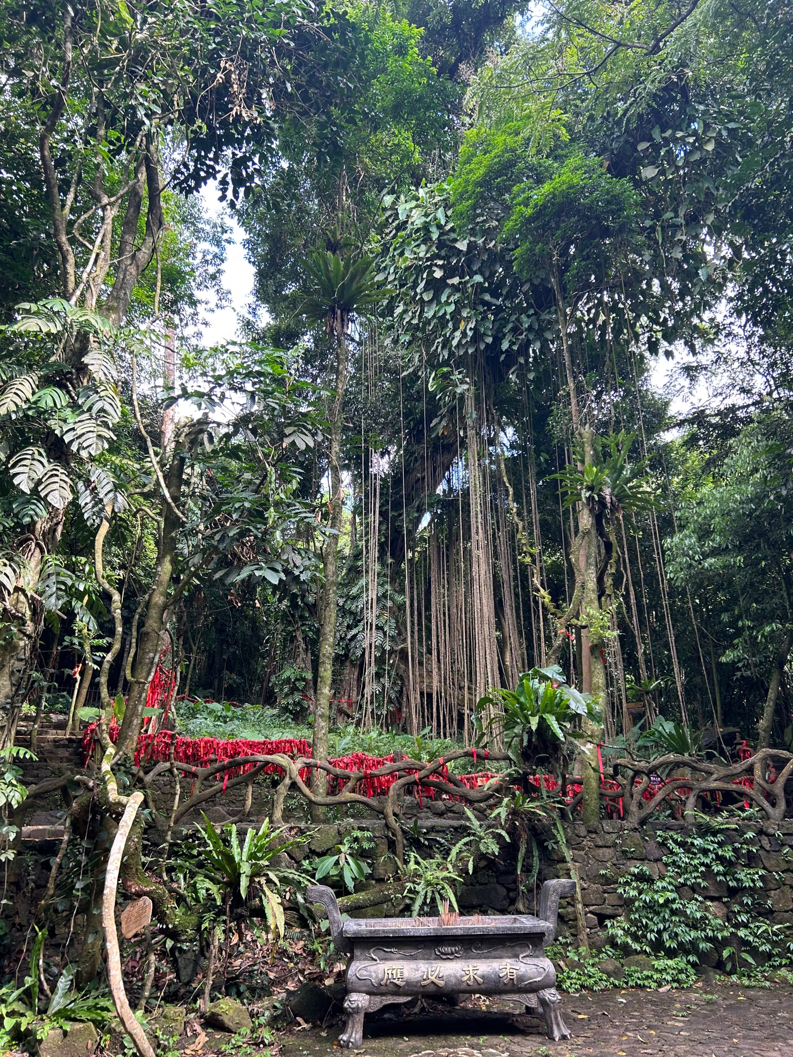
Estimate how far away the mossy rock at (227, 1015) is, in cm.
307.2
